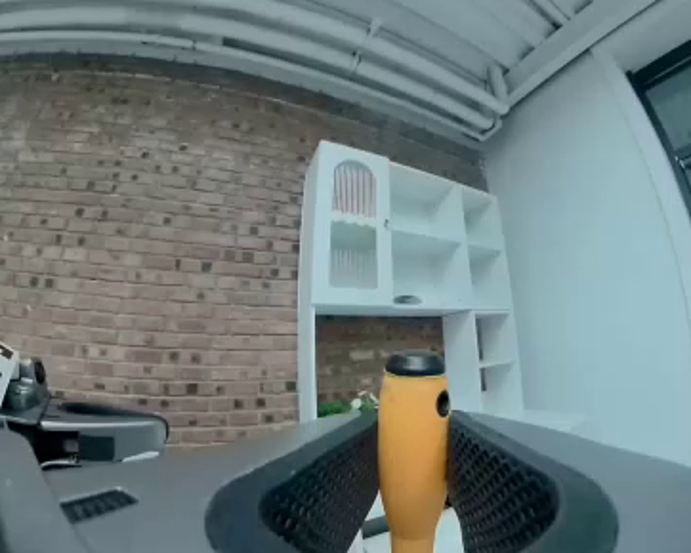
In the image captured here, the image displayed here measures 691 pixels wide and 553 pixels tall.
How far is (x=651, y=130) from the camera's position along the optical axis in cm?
79.2

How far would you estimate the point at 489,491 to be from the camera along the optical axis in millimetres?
72

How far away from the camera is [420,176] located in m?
1.285

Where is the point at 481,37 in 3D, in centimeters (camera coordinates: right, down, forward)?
(77.4, -154.2, 137.4)

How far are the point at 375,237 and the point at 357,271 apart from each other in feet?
0.482

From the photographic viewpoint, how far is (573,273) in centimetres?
119.9

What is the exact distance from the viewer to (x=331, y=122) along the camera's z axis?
1539 millimetres

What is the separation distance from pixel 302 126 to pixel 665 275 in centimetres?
191.0

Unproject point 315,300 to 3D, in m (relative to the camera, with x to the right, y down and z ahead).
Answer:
(-0.097, 0.077, 0.952)

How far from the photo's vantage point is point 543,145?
141.9 centimetres

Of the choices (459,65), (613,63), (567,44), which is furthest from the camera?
(459,65)

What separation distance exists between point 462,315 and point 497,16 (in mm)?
1795

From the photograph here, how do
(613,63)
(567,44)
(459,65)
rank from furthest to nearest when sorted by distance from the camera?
(459,65), (567,44), (613,63)

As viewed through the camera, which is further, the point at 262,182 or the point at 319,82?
the point at 319,82

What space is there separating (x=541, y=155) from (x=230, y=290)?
1.849 metres

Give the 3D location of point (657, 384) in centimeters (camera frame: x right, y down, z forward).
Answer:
(129.3, 48.2, 73.3)

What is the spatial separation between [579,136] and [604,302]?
960 mm

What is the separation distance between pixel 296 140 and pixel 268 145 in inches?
6.10

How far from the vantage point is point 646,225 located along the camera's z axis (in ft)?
2.784

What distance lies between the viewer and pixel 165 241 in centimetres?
113.0

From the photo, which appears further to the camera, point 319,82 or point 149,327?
point 319,82

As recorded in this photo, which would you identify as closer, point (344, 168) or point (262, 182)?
point (344, 168)

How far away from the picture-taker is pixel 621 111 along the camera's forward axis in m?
0.931
